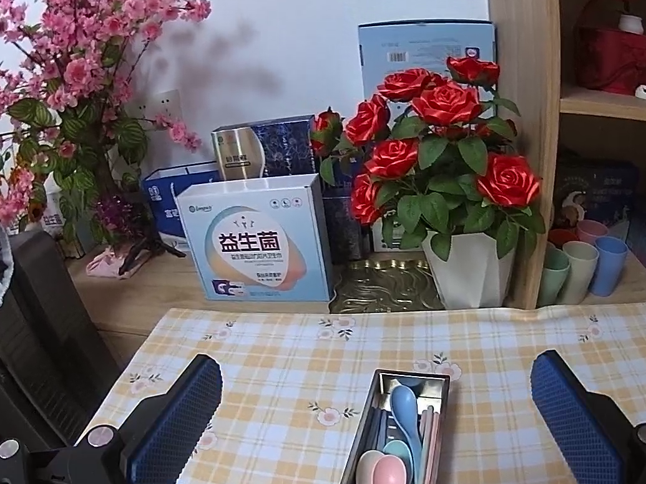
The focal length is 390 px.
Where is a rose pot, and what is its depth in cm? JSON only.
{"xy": [470, 267], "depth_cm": 57.0}
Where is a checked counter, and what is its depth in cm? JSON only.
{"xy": [276, 392], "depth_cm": 50.1}
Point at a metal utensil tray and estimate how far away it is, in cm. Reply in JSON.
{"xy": [379, 479], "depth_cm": 34.5}
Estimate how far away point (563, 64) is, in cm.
68.8
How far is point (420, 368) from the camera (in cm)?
52.6
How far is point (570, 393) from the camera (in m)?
0.079
